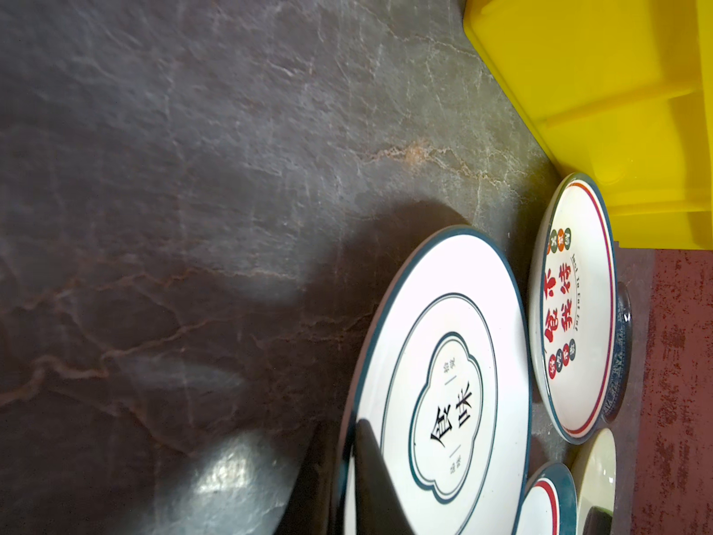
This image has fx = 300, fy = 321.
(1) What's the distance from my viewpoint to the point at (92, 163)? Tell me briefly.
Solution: I'd estimate 0.073m.
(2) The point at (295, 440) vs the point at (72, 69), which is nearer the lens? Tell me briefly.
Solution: It looks like the point at (72, 69) is nearer.
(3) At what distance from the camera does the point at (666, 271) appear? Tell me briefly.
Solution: About 0.666m.
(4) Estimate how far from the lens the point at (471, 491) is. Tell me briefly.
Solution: Estimated at 0.179m.
